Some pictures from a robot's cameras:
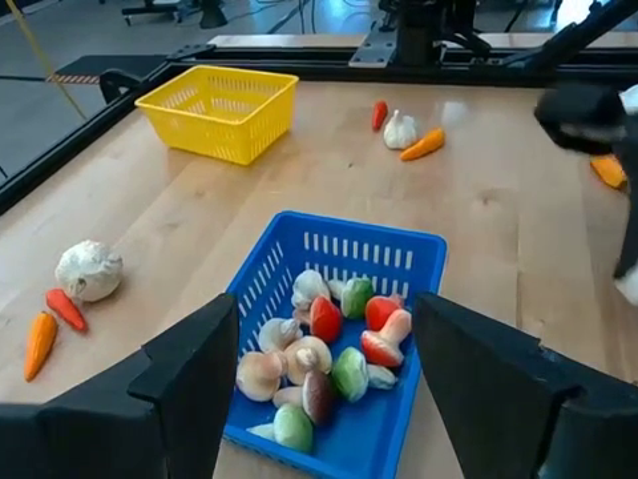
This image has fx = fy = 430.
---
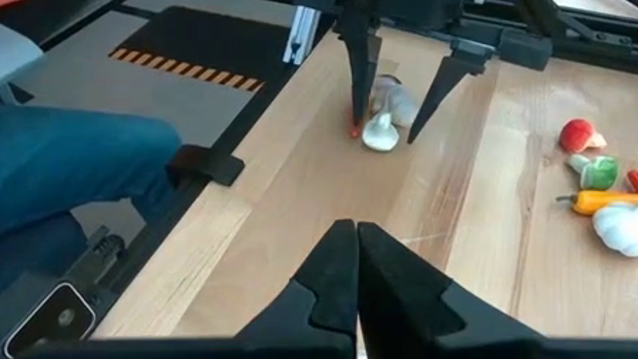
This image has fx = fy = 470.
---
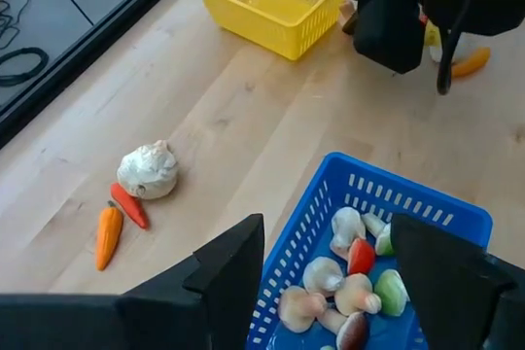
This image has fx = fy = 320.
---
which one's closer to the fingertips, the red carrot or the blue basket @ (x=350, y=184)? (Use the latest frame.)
The blue basket
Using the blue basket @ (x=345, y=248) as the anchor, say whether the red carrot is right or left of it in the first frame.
Left
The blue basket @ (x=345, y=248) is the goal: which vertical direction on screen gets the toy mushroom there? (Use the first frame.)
Up
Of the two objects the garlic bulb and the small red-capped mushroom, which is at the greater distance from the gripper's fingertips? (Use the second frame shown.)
The small red-capped mushroom
